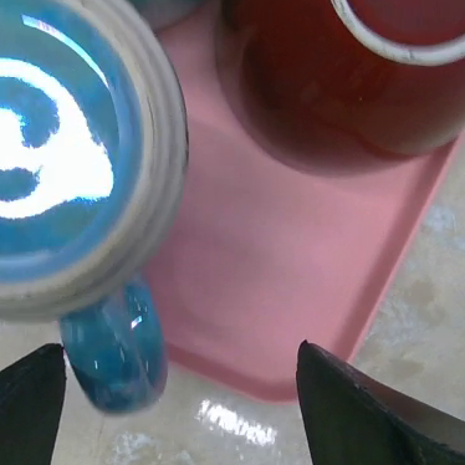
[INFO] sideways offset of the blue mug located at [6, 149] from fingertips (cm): 3.7 left
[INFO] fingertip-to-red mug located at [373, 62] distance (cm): 10.1
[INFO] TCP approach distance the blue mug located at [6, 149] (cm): 1.1
